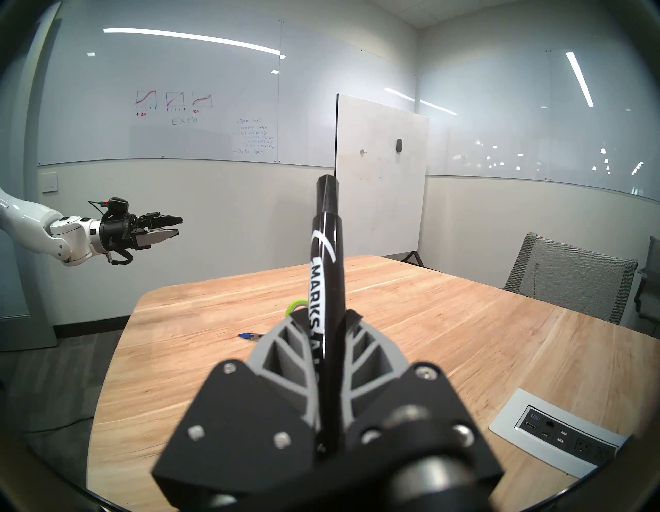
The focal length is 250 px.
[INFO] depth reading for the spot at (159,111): 153 cm
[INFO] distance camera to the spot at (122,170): 150 cm
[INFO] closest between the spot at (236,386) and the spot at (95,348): the spot at (236,386)
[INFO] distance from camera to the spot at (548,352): 44 cm
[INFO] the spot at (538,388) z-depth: 35 cm
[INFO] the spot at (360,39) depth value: 223 cm
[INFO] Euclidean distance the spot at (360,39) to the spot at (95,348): 347 cm
